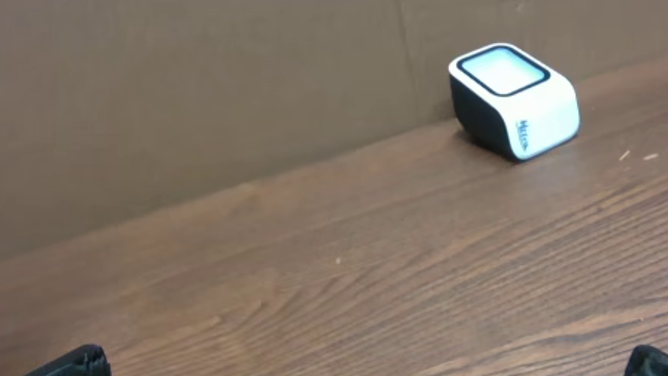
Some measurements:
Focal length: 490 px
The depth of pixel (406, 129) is 627 millimetres.
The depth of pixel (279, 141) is 613 millimetres.
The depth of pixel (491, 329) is 310 millimetres.
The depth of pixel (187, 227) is 562 millimetres.
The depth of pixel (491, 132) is 494 millimetres.
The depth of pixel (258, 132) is 605 millimetres.
